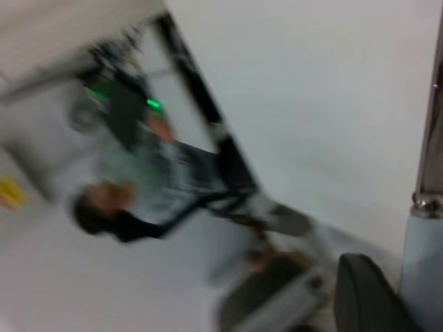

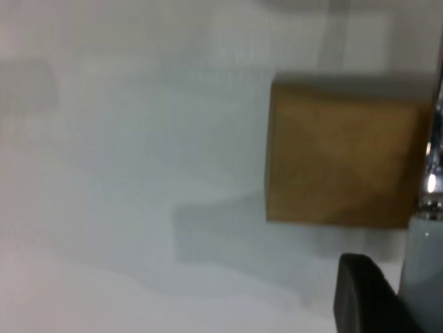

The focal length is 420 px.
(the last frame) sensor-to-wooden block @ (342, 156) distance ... 9.2 cm.
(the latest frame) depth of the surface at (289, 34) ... 11.2 cm.
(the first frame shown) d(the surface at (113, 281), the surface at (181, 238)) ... 47.7 cm.
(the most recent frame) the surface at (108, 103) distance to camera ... 12.3 cm.
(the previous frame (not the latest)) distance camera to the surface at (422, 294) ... 11.2 cm.
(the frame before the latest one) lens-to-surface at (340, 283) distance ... 12.2 cm.
